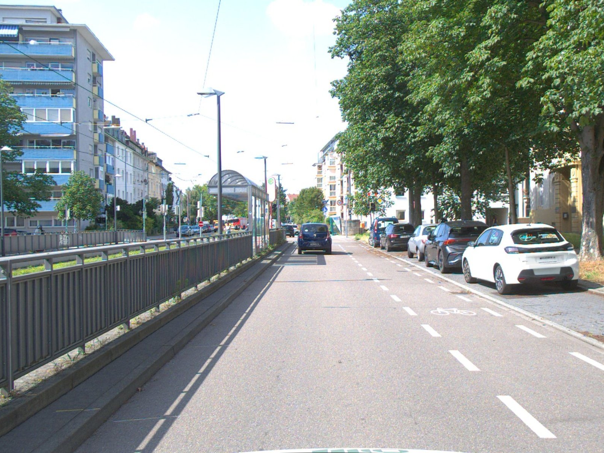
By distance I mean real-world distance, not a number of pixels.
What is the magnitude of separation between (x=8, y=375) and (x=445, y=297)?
998 centimetres

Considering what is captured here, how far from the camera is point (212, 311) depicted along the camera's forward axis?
10.1 metres

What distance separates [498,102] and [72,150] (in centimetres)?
5739

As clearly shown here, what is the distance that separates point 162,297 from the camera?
9019mm

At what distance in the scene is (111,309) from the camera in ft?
22.0

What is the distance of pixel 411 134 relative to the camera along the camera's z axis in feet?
90.6

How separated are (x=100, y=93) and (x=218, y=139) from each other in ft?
217

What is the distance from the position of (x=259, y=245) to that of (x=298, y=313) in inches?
548

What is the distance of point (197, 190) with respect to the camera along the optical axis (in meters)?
68.3

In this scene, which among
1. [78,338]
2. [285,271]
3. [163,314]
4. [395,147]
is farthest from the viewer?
[395,147]

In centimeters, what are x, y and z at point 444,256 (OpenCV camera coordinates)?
(439, 90, 1865)

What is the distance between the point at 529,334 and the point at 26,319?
6603 millimetres

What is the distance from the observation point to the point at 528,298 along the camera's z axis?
12568mm

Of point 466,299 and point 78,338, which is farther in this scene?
point 466,299

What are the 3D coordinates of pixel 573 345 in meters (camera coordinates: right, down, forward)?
(3.52, 1.47, 7.76)

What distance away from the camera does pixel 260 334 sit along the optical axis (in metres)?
8.58

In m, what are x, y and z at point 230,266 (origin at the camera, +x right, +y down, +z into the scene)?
(-1.86, 1.01, 16.10)

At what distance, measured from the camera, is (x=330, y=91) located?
3214 cm

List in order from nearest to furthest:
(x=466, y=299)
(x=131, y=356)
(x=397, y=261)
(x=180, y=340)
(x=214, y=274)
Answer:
(x=131, y=356), (x=180, y=340), (x=466, y=299), (x=214, y=274), (x=397, y=261)

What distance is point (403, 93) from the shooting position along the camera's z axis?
91.2 ft

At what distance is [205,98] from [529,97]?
10403 mm

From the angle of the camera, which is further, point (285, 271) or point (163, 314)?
point (285, 271)

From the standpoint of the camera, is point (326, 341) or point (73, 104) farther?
point (73, 104)
